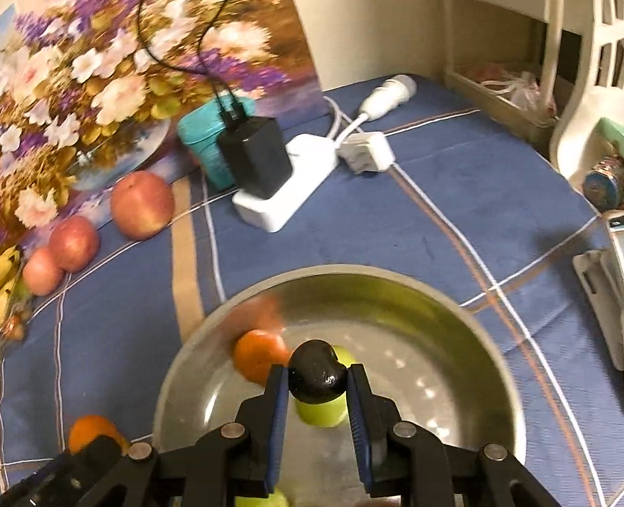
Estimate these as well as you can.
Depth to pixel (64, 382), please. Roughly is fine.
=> 23 centimeters
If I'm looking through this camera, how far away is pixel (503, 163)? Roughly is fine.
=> 28 centimeters
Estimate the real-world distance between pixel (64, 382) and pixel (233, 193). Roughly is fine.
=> 29 centimeters
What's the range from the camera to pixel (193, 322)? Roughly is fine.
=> 24 centimeters
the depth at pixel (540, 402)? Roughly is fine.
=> 15 centimeters
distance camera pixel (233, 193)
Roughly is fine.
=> 33 centimeters
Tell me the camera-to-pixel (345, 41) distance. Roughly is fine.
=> 39 centimeters
